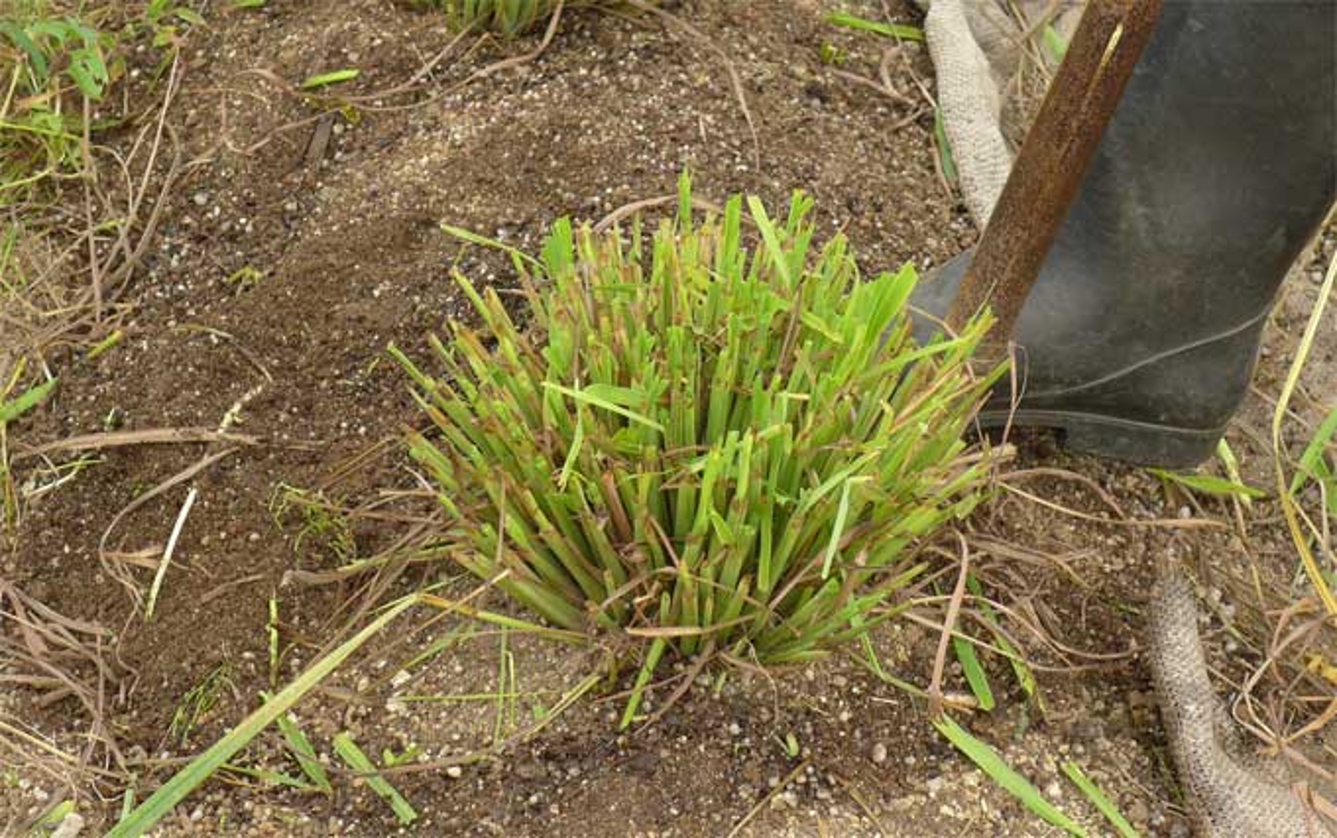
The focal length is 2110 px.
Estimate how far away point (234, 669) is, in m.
1.440
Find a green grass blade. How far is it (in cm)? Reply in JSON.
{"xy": [1210, 484], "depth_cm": 158.3}
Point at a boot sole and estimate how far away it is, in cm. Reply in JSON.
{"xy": [1117, 437], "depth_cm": 157.5}
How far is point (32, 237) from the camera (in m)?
1.724
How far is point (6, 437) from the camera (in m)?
1.612
